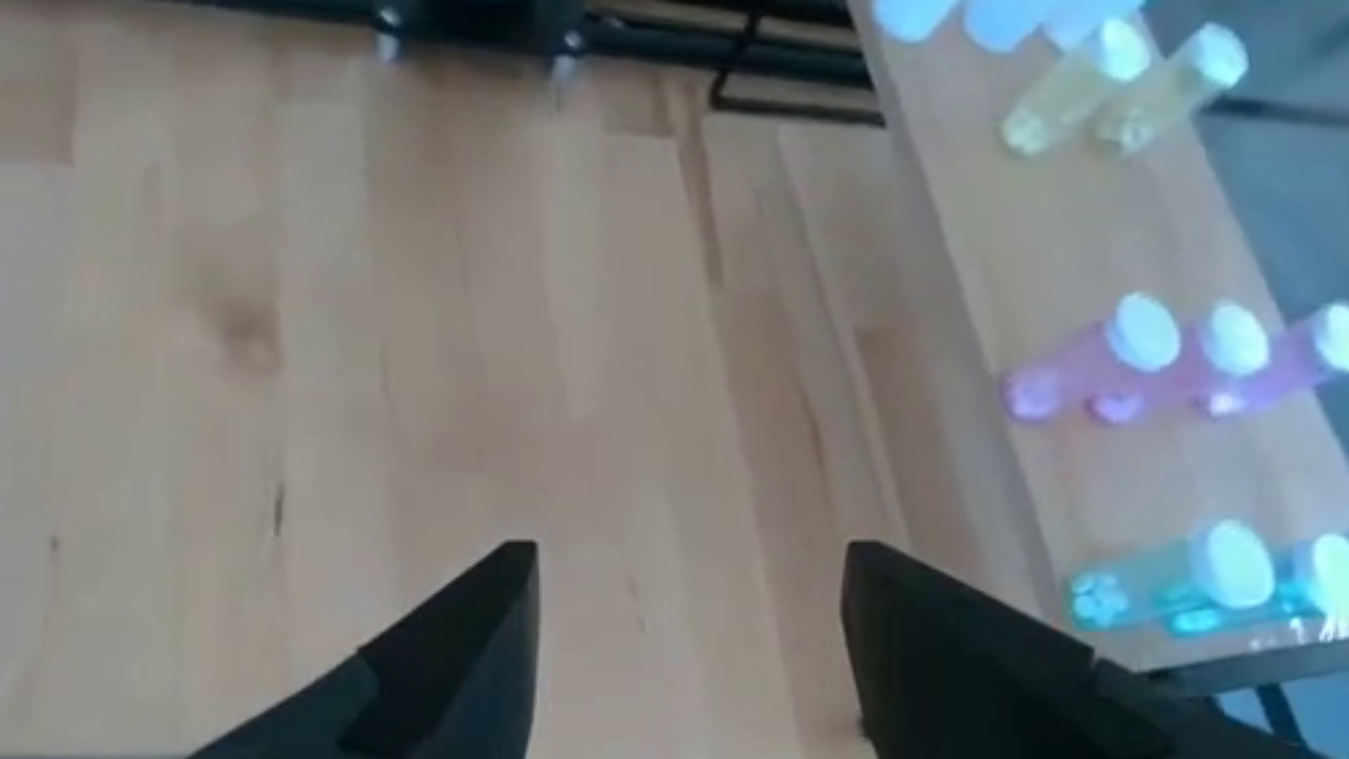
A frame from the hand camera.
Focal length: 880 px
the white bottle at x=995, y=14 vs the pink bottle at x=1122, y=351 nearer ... pink bottle
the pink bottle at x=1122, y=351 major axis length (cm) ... 7
